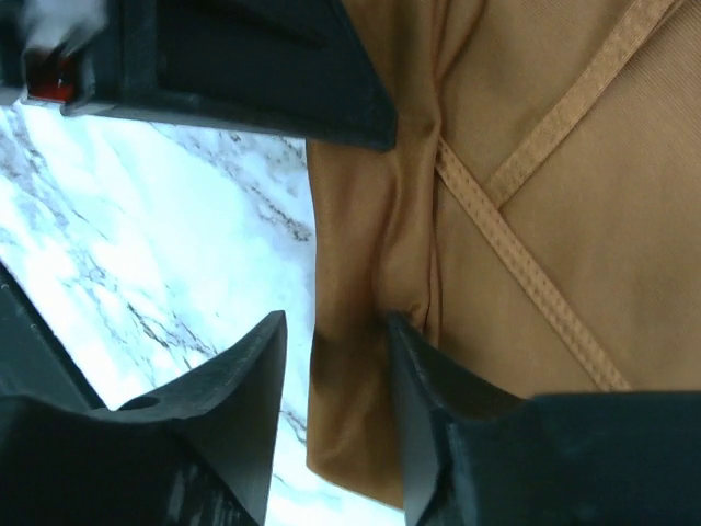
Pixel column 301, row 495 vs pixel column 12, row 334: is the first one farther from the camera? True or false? false
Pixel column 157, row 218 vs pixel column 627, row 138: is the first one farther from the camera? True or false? true
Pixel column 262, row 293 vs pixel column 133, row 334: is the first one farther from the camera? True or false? false
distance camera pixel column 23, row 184 about 22.9 centimeters
